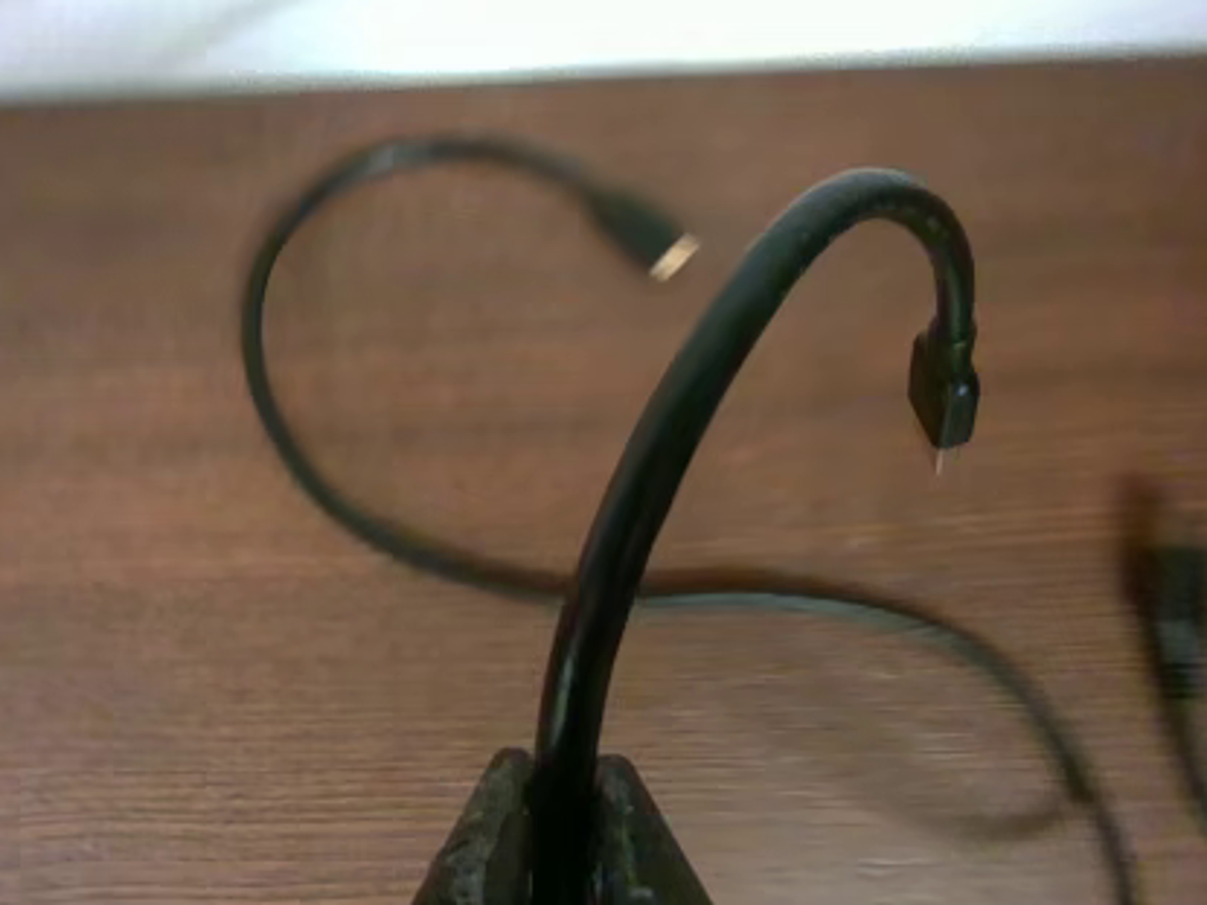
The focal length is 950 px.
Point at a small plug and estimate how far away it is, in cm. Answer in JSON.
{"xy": [647, 234], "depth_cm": 28.6}
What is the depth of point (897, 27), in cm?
27.9
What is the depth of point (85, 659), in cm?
27.1
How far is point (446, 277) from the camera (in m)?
0.285
